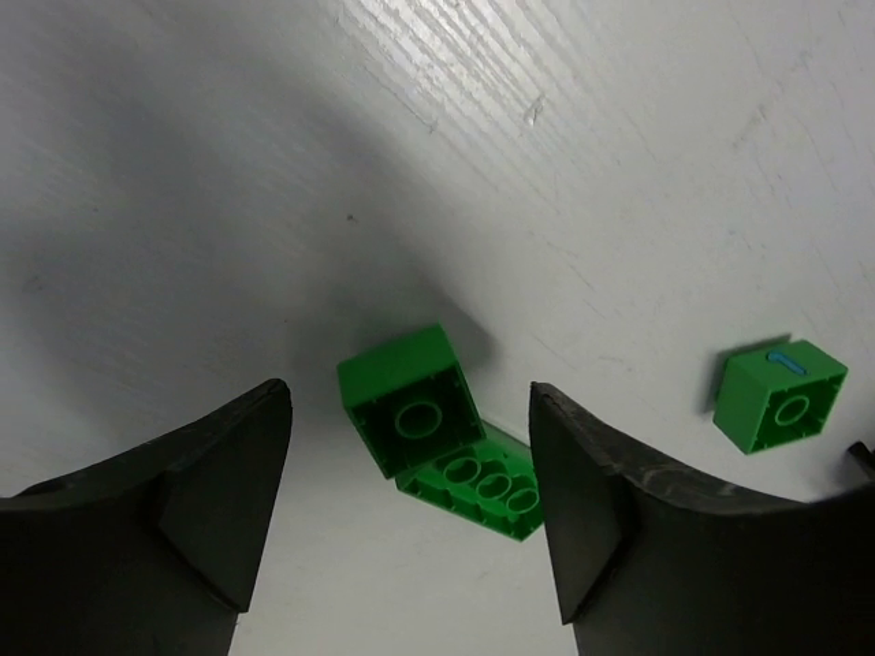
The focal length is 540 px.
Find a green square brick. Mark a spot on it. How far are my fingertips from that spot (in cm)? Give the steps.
Where the fingertips would meet: pixel (407, 393), depth ≈ 14.9 cm
Green square brick: pixel (408, 403), depth ≈ 14.2 cm
Forward = object depth − fingertip depth = 14.2 − 14.9 = -0.7 cm
Right of the fingertips ≈ 0.0 cm
Down from the fingertips ≈ 0.2 cm
Straight-line distance = √(forward² + right² + down²) = √((-0.7)² + 0.0² + 0.2²) = 0.7 cm
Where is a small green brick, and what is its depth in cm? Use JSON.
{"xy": [779, 390], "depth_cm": 17.5}
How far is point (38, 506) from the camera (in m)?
0.061
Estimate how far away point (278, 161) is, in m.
0.123
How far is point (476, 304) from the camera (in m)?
0.157
